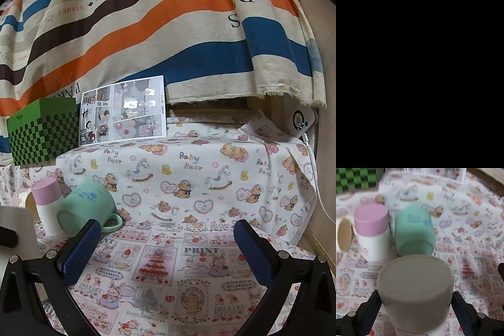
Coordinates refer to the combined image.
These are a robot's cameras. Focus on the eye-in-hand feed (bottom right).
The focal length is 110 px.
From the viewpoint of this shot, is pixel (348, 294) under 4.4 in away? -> No.
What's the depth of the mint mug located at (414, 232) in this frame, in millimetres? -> Roughly 204 mm from the viewpoint.
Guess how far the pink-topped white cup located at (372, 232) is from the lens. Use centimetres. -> I'd estimate 18.5 cm.
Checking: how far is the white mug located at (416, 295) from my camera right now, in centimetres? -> I'd say 8.5 cm.
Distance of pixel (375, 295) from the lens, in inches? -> Close to 3.7 in.
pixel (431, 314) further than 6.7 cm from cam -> Yes.
